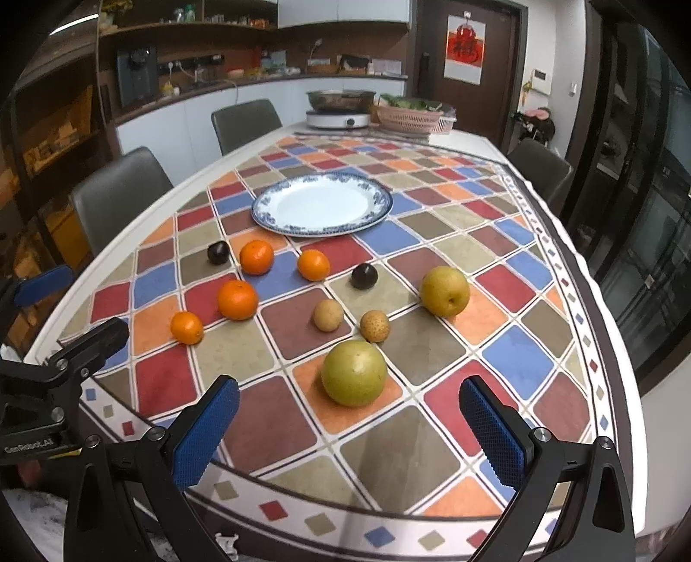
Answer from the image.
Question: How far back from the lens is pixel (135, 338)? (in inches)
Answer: That's 8.7 in.

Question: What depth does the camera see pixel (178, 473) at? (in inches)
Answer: Looks like 2.1 in.

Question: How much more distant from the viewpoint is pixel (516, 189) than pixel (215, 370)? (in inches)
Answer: Estimated 12.8 in.

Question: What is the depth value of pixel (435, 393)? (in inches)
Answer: 7.8 in.

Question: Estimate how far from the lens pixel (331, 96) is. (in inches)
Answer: Looks like 28.4 in.

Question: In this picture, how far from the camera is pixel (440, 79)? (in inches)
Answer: That's 64.7 in.

